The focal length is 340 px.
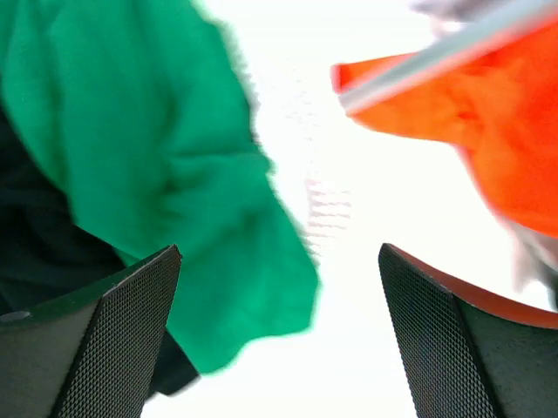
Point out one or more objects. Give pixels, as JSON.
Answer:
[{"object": "green t-shirt", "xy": [147, 149]}]

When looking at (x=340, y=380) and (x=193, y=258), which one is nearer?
(x=193, y=258)

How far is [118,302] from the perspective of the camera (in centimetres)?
9.4

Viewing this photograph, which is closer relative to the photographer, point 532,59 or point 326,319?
point 326,319

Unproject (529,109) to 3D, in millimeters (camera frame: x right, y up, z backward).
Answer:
(362, 150, -493)

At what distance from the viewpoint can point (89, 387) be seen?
0.263 ft

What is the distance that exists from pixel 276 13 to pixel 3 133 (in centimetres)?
30.3

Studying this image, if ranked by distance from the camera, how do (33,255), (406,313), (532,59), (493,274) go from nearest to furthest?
(406,313) < (33,255) < (532,59) < (493,274)

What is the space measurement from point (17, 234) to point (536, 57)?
2.012 ft

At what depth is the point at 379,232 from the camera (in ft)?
1.404

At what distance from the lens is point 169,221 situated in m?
0.233

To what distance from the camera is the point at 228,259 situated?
0.800ft

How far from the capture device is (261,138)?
1.201 feet

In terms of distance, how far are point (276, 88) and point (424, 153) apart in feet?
0.802

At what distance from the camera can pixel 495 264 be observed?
0.520 metres

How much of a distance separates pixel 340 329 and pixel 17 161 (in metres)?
0.336

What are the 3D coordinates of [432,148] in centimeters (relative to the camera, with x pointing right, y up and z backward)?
(21.6, 9.0, -48.4)

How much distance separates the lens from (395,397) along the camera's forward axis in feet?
1.354
